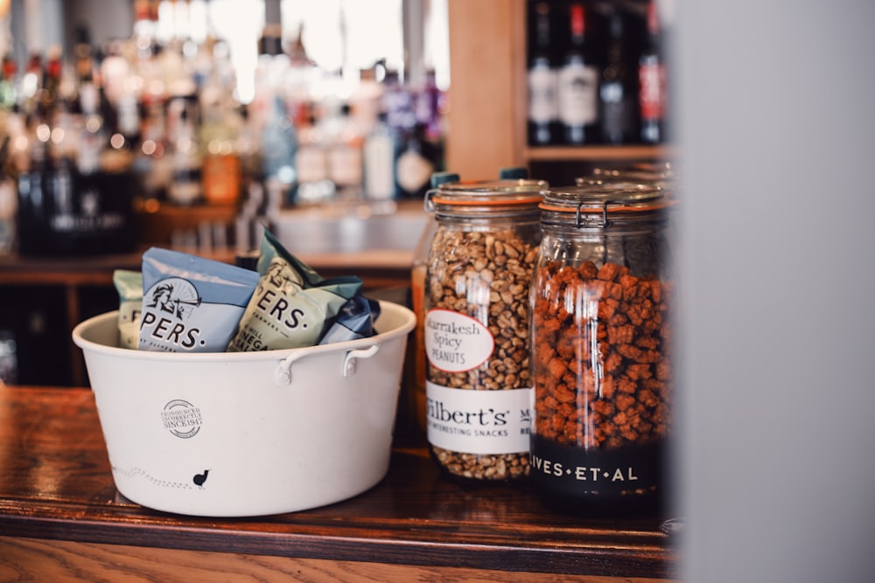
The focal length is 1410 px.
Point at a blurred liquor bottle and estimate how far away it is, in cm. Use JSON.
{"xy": [618, 86], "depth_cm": 276.2}
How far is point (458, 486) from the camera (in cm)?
135.0
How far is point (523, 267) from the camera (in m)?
1.322
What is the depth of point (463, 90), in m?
2.478
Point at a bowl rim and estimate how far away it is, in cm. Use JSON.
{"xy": [250, 355], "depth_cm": 121.1}
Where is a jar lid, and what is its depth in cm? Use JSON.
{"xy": [604, 203], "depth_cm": 122.9}
